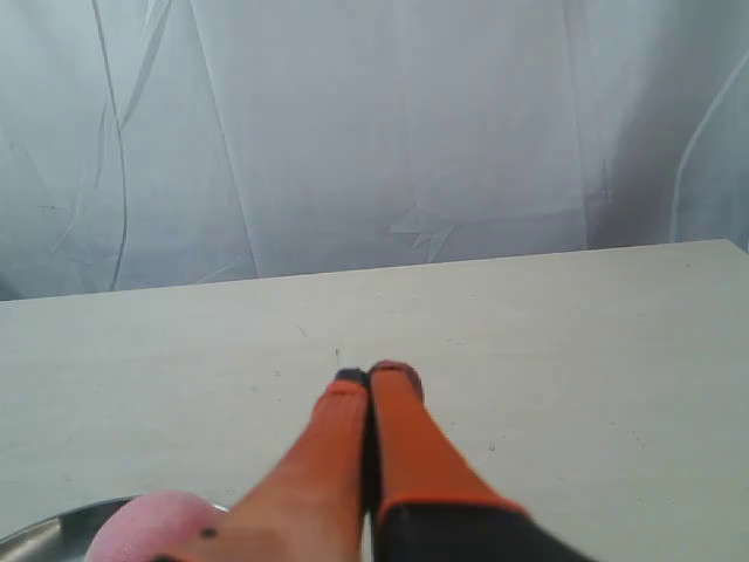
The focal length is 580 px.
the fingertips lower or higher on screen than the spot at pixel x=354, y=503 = higher
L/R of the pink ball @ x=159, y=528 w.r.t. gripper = left
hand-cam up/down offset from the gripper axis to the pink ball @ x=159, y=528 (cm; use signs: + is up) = -16.5
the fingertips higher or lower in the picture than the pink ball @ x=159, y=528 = higher
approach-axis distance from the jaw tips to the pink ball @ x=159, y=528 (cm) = 13.3
